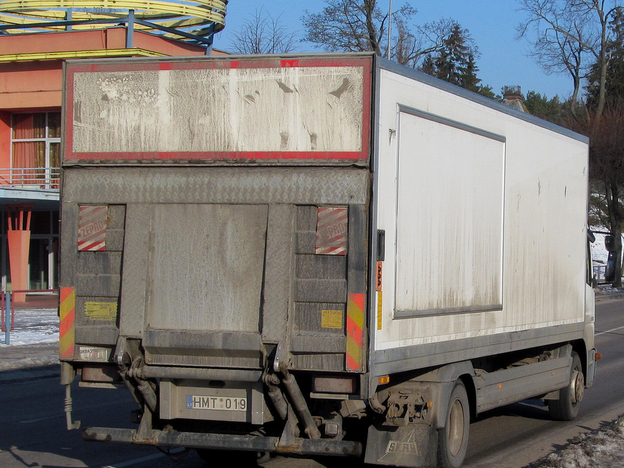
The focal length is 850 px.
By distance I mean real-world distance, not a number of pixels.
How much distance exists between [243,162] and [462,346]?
95.8 inches

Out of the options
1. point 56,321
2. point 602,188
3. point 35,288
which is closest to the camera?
point 56,321

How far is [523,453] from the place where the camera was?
819 centimetres

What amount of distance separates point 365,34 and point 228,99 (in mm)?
38681

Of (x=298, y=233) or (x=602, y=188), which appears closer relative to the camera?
(x=298, y=233)

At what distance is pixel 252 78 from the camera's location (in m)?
6.21

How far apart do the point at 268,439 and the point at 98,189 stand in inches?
89.5

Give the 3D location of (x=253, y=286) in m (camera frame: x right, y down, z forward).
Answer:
(-0.41, 0.37, 6.02)

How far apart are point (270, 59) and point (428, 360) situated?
2568 millimetres

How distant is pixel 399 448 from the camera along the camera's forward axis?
6.38 meters

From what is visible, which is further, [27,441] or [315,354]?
[27,441]

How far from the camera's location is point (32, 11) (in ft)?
108

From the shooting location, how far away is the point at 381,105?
593cm

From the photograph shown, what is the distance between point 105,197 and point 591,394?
27.5ft

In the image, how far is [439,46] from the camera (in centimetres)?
4195

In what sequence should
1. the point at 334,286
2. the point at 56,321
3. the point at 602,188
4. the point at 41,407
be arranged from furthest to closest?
the point at 602,188 > the point at 56,321 > the point at 41,407 > the point at 334,286

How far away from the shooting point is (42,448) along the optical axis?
838 cm

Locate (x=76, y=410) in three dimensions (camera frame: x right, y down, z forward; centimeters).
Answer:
(-288, 216, 1040)

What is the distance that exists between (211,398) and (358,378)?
3.78 feet

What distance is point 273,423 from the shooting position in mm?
6274

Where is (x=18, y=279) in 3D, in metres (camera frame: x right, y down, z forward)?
(-10.38, 1.61, 30.10)

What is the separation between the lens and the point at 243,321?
6033 mm

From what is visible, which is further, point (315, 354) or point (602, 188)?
point (602, 188)
